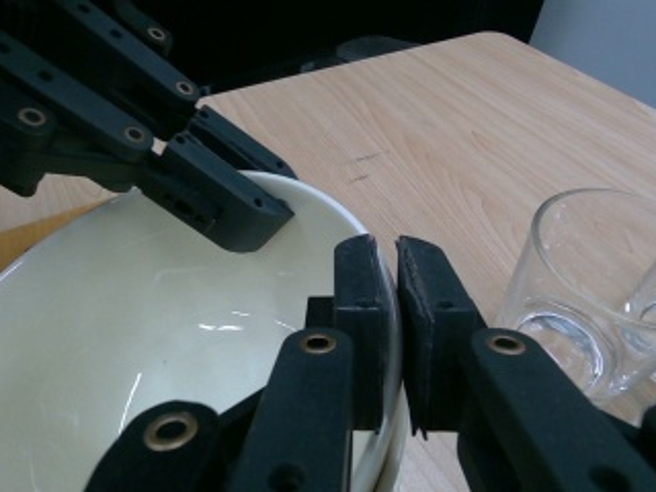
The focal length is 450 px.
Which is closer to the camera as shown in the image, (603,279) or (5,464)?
(5,464)

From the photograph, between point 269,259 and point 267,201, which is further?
point 269,259

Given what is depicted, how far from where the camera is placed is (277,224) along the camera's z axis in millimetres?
131

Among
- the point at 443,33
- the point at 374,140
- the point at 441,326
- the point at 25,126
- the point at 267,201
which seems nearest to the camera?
the point at 441,326

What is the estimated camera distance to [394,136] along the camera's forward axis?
368 mm

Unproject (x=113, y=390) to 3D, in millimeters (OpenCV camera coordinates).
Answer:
(-77, 52, 162)

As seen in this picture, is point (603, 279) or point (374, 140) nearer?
point (603, 279)

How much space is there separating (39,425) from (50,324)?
30 millimetres

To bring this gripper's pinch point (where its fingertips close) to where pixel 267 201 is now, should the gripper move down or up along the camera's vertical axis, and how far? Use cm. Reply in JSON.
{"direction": "up", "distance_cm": 2.0}

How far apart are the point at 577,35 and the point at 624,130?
135.8 cm

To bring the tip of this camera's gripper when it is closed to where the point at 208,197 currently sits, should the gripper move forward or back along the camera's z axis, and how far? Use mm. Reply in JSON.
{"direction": "forward", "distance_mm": 22}

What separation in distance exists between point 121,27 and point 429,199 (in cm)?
22.0

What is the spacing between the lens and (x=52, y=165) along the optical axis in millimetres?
113

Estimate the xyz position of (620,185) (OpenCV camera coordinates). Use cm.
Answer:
(22.0, -4.6, 32.4)

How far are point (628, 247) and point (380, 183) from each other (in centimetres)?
16.9

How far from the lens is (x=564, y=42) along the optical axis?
149.7 centimetres

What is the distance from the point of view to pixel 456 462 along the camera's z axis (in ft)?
0.632

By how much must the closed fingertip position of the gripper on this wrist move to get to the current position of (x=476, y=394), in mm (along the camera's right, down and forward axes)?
(8, 15, -49)

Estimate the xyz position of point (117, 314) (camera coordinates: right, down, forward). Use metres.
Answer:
(-0.076, 0.025, 0.163)

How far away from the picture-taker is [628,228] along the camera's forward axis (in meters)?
0.191

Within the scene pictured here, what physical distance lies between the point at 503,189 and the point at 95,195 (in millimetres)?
292

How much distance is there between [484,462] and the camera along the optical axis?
6.4 cm

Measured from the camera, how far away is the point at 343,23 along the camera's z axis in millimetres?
1592

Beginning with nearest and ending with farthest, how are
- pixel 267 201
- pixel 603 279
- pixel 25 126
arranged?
1. pixel 25 126
2. pixel 267 201
3. pixel 603 279

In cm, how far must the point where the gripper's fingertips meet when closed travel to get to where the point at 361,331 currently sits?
4.1

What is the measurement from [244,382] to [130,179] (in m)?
0.086

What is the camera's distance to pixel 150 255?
0.161 meters
